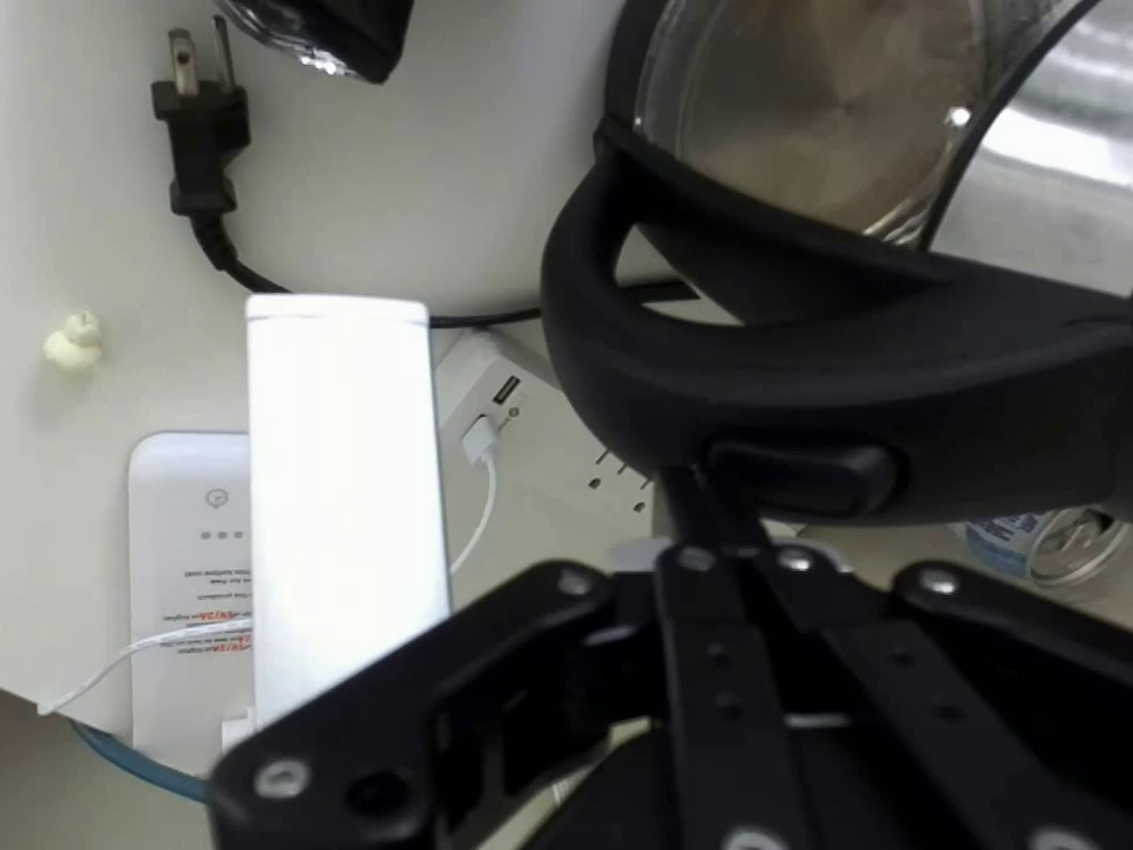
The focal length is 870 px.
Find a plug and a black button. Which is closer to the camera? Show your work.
Plug: pixel (200, 104), depth ≈ 26.0 cm
Black button: pixel (803, 479), depth ≈ 16.4 cm
Compare the depths: 16.4 < 26.0
Closer: black button
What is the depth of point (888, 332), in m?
0.16
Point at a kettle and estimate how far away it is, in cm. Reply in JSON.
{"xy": [955, 184], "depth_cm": 17.5}
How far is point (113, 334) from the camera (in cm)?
30.4
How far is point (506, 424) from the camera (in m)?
0.34
